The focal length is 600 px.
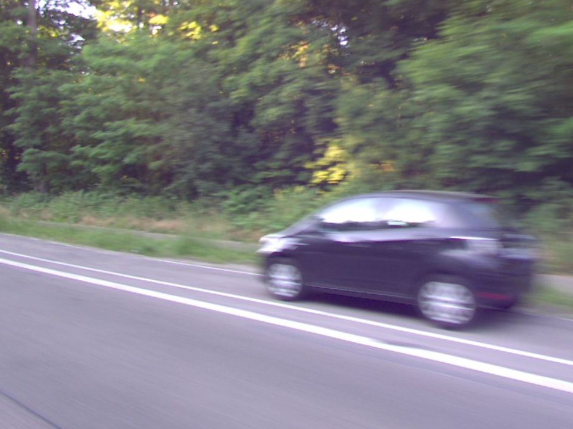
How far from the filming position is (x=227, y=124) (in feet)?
65.4

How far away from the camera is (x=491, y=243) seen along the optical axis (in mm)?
6236

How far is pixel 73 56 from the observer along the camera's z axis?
31.7 meters

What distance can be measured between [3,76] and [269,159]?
17.5m

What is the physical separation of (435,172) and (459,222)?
10.8m

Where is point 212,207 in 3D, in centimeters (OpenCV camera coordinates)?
(-248, -26, 2116)

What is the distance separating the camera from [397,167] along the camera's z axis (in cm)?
1651

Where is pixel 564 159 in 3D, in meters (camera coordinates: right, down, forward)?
(6.60, -1.25, 13.64)

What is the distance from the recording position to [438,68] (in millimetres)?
13777

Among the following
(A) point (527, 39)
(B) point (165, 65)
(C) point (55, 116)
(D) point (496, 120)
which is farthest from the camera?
(C) point (55, 116)

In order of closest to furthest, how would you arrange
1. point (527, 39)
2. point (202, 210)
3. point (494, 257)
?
1. point (494, 257)
2. point (527, 39)
3. point (202, 210)

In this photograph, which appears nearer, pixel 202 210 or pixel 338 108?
pixel 338 108

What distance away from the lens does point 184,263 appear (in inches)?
540

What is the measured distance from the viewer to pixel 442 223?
21.5 feet

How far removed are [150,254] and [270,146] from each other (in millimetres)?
6553

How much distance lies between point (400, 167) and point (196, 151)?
7387mm

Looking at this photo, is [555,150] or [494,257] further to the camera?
[555,150]

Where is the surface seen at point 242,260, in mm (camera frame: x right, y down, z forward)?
(-941, 981, 13656)

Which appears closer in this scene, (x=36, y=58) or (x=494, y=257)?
(x=494, y=257)

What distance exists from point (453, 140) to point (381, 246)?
8.33 m

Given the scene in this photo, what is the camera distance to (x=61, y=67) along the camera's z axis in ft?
109

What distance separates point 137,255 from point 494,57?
958cm

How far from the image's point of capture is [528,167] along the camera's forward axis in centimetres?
1206
